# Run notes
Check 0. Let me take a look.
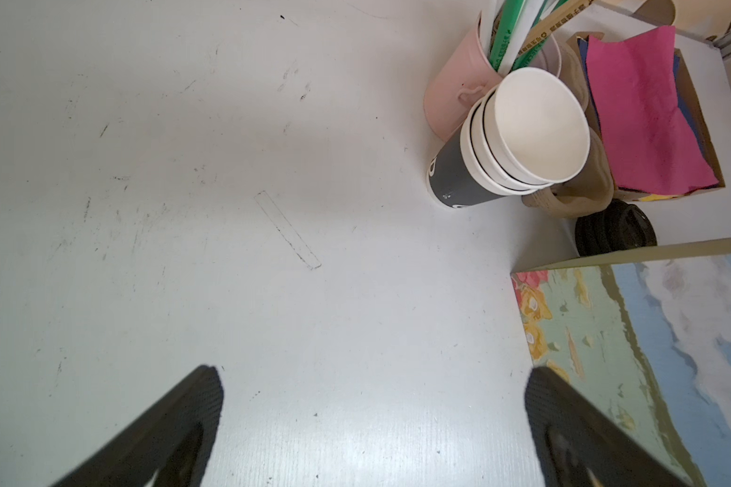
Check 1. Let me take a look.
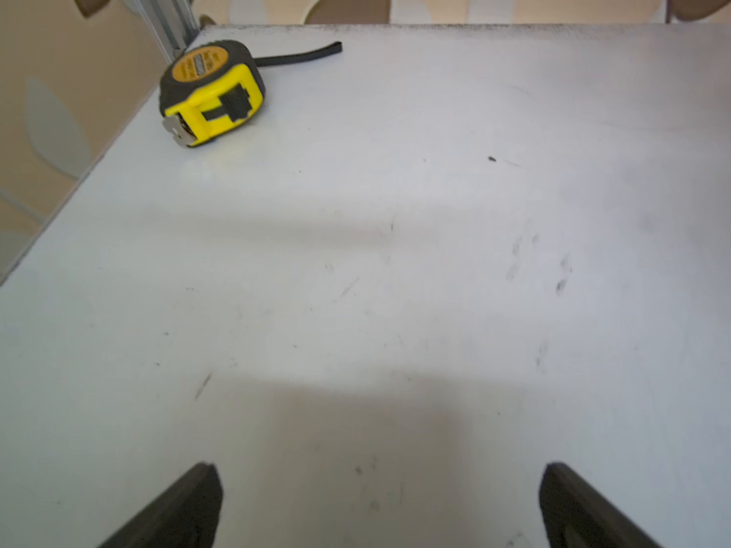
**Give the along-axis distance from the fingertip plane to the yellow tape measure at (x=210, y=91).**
19.1 centimeters

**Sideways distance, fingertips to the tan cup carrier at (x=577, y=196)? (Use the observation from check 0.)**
23.9 centimeters to the right

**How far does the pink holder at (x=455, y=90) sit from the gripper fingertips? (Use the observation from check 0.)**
28.9 centimeters

